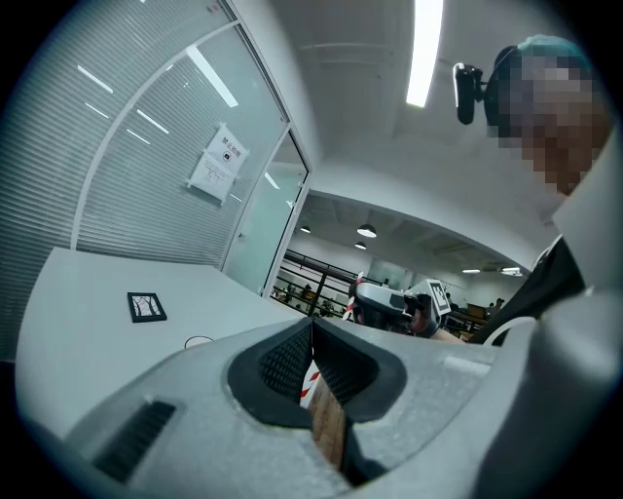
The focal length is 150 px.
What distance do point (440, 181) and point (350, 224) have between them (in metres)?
3.092

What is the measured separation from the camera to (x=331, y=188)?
7.469 ft

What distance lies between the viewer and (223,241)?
1151 millimetres

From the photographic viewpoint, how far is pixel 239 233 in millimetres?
1262

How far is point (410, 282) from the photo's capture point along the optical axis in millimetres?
4206

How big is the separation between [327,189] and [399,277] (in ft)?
12.605

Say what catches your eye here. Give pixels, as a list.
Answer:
- straw (309, 383)

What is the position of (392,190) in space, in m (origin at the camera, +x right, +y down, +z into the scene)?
(1.262, -0.881, 2.055)

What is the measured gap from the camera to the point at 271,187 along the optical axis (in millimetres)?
1583

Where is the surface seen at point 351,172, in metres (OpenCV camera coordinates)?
(0.662, -1.250, 2.259)

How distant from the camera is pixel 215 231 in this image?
1.044 meters

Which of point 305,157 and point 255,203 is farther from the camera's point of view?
point 305,157

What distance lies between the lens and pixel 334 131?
2.415m

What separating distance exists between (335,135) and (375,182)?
1301mm

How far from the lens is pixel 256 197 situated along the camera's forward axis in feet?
4.608

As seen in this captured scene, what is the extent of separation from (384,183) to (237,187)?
2104 mm

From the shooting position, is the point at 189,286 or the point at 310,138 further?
the point at 310,138

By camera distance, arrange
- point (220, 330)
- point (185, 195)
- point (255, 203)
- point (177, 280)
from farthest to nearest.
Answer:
point (255, 203) > point (185, 195) > point (177, 280) > point (220, 330)
